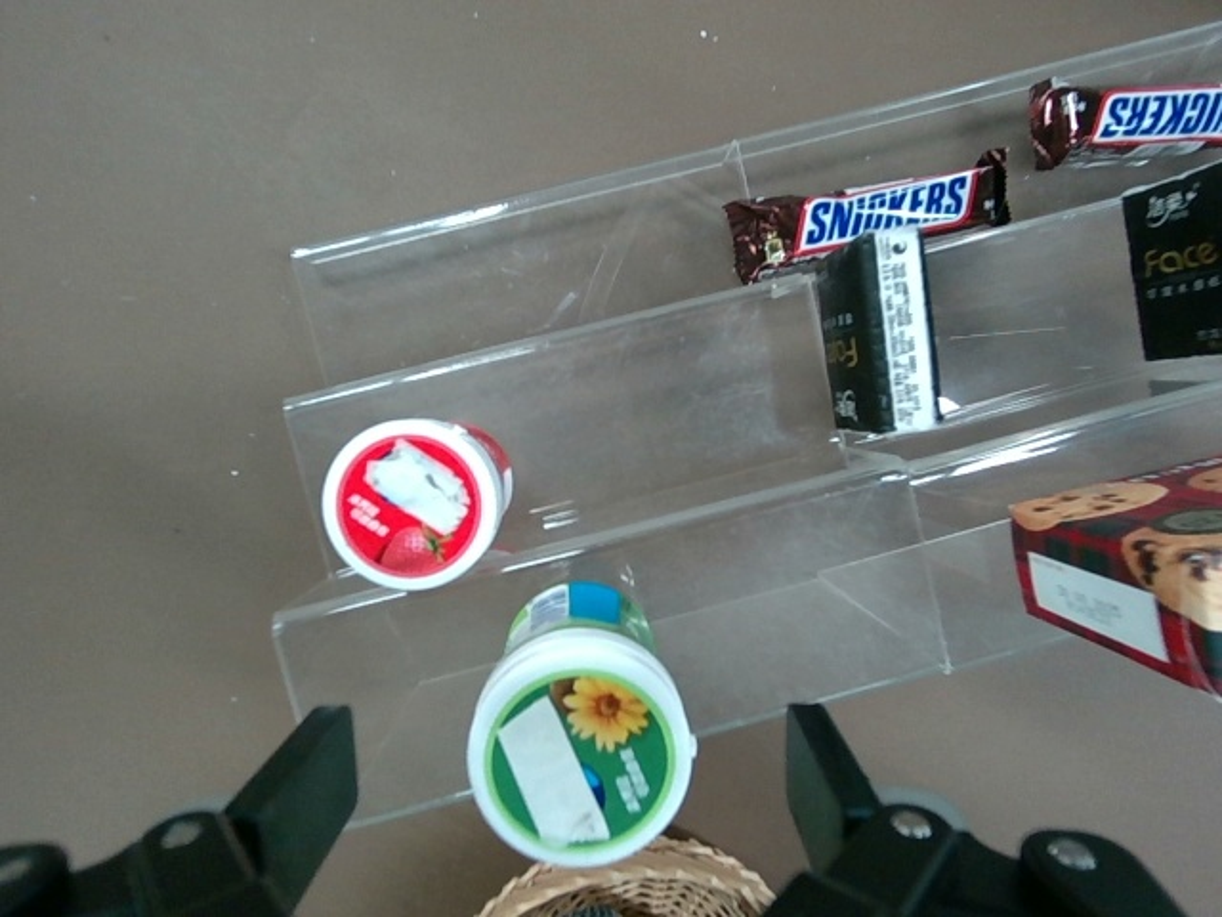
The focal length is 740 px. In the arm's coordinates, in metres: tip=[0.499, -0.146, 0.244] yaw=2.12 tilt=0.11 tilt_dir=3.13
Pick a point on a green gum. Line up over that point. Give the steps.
Green gum: at (581, 740)
Spot straight below the gripper: (574, 682)
Offset right in the image ≈ 0.002 m
Offset up in the image ≈ -0.014 m
Image right, in the arm's axes = (cos(yaw), sin(yaw)) = (cos(2.12), sin(2.12)) = (-0.522, 0.853)
Image up, in the arm's axes = (-sin(yaw), cos(yaw)) = (-0.853, -0.522)
Move = offset right * image right + offset up * image up = 0.002 * (-0.522, 0.853) + (-0.014) * (-0.853, -0.522) = (0.011, 0.009) m
Goal = tip + move = (0.499, -0.146) + (0.011, 0.009) = (0.510, -0.137) m
Length of the move = sqrt(0.011^2 + 0.009^2) = 0.014 m
Lined up before the move (within 0.02 m)? 0.014 < 0.02, so yes
